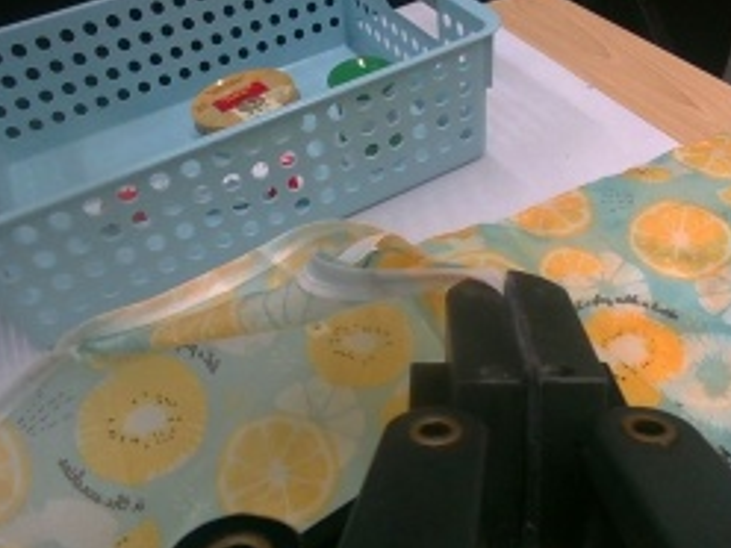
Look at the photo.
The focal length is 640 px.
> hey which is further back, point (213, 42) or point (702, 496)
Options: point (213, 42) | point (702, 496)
point (213, 42)
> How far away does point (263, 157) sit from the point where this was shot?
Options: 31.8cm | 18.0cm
31.8cm
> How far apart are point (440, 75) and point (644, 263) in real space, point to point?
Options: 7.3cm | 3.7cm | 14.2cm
14.2cm
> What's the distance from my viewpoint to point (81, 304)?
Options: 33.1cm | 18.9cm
33.1cm
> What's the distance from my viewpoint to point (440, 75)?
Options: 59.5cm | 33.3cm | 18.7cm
33.3cm
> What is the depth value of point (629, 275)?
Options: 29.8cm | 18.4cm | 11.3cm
29.8cm
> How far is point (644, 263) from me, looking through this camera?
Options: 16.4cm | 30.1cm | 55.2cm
30.1cm
